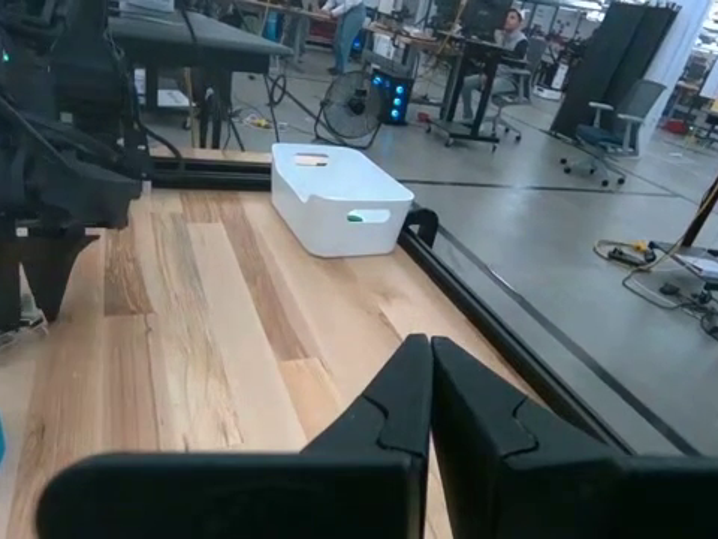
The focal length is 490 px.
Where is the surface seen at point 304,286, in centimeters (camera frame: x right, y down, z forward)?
(-5.9, 1.9, 53.6)

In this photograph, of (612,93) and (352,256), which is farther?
(612,93)

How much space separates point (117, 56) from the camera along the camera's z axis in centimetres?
57.1

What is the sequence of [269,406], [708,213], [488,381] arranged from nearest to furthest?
[488,381] < [269,406] < [708,213]

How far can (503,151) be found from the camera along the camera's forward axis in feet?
16.39

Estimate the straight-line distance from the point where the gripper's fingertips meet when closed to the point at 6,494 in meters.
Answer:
0.30

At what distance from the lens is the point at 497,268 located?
8.795ft

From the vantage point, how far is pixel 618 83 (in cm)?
487.9

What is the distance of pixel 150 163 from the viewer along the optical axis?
680mm

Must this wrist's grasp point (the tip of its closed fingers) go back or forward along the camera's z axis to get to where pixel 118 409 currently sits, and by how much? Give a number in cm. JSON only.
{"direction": "forward", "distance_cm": 24.3}

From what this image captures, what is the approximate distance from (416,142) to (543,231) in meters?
1.76

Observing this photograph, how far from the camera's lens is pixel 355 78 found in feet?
14.34

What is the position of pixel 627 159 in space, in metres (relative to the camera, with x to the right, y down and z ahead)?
(3.029, -1.239, 5.314)

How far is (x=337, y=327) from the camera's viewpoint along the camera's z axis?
48.5 centimetres

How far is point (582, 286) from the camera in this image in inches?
105.99

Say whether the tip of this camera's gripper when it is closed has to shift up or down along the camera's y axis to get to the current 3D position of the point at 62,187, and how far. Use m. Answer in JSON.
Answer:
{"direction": "up", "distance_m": 0.077}

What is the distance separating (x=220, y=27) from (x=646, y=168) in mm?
5270

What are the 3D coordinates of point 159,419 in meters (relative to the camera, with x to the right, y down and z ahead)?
(-0.141, 0.106, 0.350)

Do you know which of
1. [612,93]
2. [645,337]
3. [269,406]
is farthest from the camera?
[612,93]

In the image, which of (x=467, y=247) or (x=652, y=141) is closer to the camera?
(x=467, y=247)

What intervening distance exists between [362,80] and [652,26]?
9.602 feet

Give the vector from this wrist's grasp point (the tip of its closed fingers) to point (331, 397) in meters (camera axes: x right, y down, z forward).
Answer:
(-0.038, 0.086, 0.291)

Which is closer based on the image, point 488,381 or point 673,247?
point 488,381

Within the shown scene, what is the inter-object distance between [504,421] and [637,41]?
230.83 inches

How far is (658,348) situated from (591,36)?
394.5cm

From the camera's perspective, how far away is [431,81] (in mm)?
5308

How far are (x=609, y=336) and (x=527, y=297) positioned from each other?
42.8 centimetres
